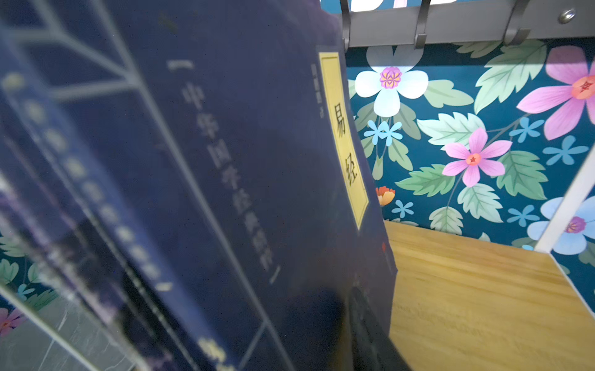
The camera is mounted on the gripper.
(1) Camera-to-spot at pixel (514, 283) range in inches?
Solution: 6.5
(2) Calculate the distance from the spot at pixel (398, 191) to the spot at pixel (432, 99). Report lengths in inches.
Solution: 5.3
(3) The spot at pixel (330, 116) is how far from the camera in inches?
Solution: 4.3
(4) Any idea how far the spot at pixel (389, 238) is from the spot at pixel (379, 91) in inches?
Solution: 7.1
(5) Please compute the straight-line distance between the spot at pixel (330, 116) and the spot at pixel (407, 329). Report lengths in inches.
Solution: 5.8
